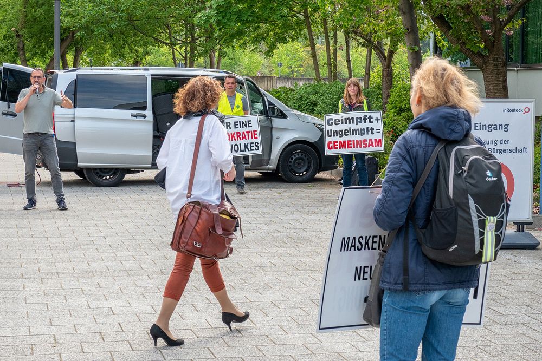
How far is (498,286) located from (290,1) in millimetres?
16407

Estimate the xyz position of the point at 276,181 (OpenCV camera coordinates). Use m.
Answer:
(0.11, 0.01, 14.38)

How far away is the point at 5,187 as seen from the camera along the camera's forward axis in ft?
42.3

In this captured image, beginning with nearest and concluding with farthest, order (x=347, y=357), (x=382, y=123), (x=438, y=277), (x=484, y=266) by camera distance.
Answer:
(x=438, y=277) < (x=484, y=266) < (x=347, y=357) < (x=382, y=123)

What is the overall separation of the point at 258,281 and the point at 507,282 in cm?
226

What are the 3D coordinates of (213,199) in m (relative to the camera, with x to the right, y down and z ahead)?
(-0.38, 0.13, 4.81)

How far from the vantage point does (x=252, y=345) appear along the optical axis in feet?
15.9

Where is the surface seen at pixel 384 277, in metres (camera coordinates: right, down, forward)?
(0.48, 0.41, 3.10)

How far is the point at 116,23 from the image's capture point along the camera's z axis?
25.9m

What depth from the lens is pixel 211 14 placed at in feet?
70.4

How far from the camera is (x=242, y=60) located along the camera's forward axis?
62.9 m

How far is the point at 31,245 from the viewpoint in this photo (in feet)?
26.3

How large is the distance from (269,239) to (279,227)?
80cm

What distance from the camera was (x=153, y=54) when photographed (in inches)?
1841

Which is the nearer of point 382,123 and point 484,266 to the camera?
point 484,266

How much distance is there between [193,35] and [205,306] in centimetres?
2217

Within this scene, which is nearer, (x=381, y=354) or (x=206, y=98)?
(x=381, y=354)

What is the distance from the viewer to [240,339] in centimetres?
496

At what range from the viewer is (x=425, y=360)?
332 cm

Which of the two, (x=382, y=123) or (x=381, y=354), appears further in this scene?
(x=382, y=123)

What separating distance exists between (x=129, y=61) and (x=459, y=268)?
117 ft

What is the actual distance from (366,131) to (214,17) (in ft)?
36.2

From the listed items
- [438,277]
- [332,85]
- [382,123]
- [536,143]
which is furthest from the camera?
[332,85]
